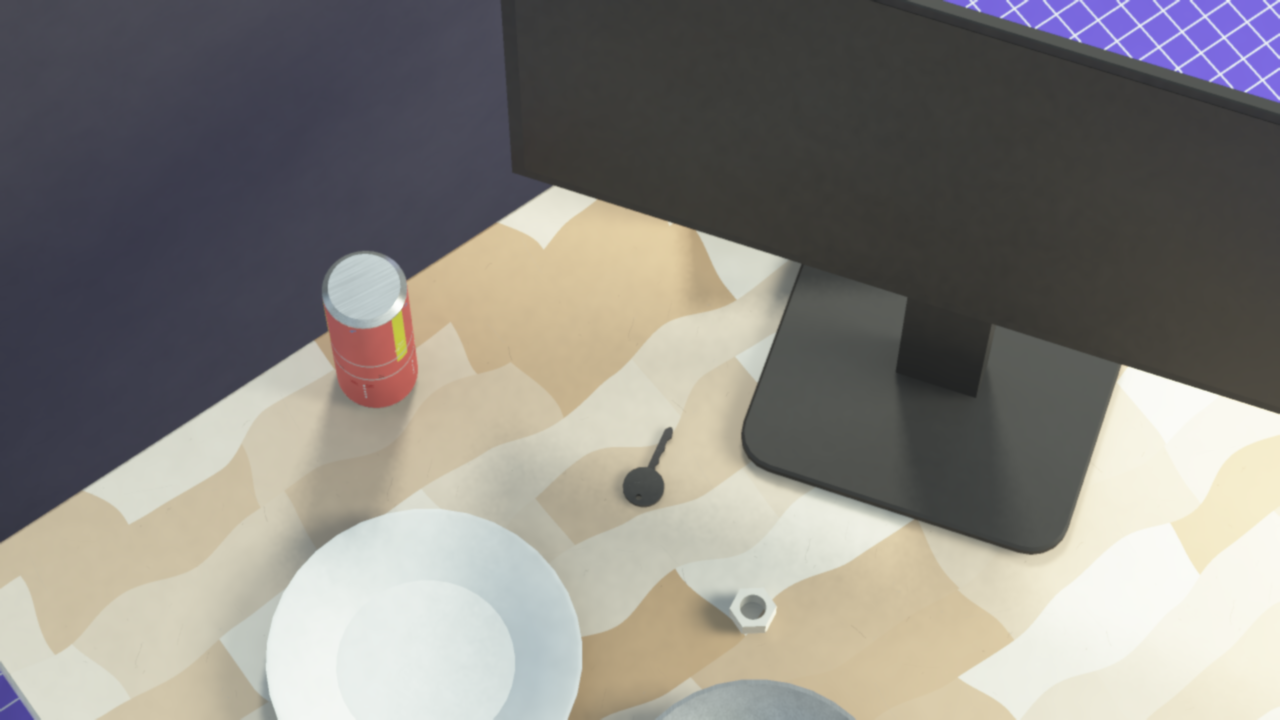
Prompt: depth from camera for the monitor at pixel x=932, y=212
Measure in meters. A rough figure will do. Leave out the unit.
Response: 2.2

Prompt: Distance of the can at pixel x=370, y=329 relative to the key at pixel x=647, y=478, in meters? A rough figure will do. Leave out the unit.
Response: 0.2

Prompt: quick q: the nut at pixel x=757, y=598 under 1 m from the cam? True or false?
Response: False.

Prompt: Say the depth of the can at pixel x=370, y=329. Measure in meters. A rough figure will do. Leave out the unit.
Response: 2.3

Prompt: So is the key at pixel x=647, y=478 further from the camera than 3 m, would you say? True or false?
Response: False.

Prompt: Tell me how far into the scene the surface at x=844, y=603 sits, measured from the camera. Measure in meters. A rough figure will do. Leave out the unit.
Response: 2.3

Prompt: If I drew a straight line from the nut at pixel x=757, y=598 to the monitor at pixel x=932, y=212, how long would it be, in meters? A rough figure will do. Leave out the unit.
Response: 0.3

